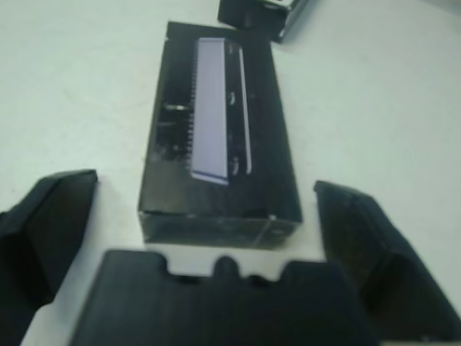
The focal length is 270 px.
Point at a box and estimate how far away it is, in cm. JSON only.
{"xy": [219, 186], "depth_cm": 9.8}
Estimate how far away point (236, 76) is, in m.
0.125
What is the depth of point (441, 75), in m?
0.191
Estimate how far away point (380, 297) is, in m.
0.076
